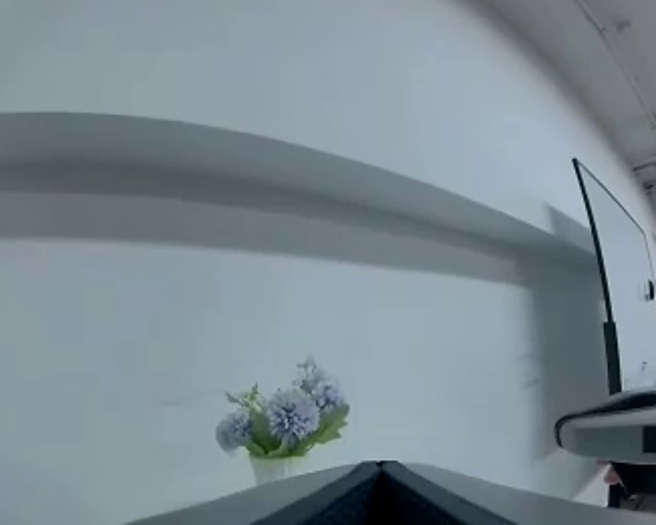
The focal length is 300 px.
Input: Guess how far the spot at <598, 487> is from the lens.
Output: 95.0 cm.
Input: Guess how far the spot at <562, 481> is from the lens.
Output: 83.4 cm.
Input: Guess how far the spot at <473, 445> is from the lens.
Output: 70.7 cm.
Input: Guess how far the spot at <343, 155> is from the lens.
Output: 59.5 cm.
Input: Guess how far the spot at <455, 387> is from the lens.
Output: 74.3 cm.
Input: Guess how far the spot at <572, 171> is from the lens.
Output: 129.6 cm.
